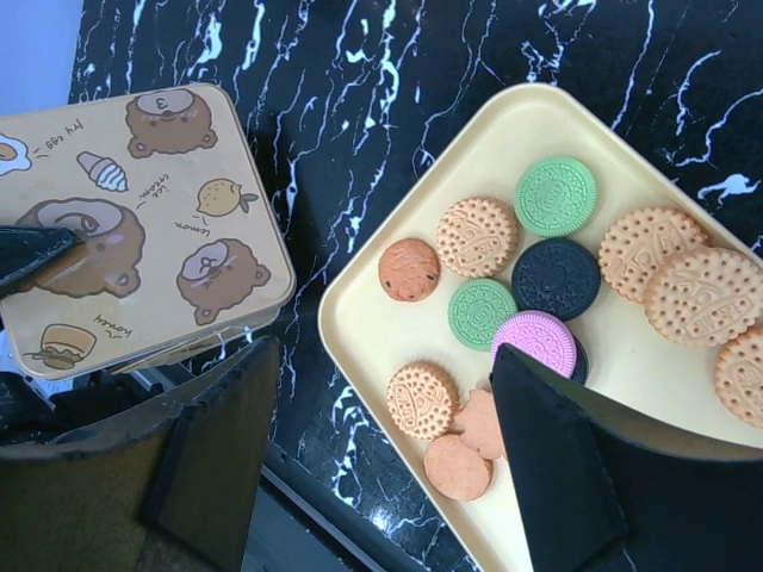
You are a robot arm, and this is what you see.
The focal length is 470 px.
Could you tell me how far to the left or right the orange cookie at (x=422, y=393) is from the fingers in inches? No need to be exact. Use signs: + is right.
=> 1
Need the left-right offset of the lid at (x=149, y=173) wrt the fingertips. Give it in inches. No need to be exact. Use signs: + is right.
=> -6
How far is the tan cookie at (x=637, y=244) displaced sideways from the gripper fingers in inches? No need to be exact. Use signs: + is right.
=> 5
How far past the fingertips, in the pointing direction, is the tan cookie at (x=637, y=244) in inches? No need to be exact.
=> 3
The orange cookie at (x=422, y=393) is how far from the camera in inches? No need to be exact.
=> 12
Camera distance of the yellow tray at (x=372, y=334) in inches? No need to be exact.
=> 13
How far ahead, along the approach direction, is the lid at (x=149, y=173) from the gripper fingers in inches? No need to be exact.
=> 8
